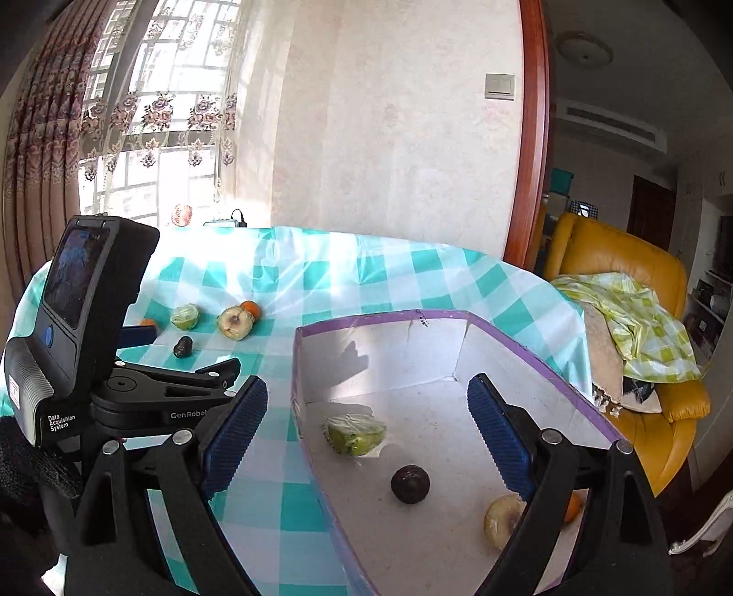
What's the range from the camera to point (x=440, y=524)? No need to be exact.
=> Looks like 204 mm.
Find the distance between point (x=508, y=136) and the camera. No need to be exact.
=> 594 mm.
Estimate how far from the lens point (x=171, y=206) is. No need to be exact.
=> 1147 mm or so.
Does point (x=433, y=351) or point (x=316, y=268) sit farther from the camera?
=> That's point (x=316, y=268).
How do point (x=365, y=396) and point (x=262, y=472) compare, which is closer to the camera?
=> Point (x=262, y=472), by the look of it.
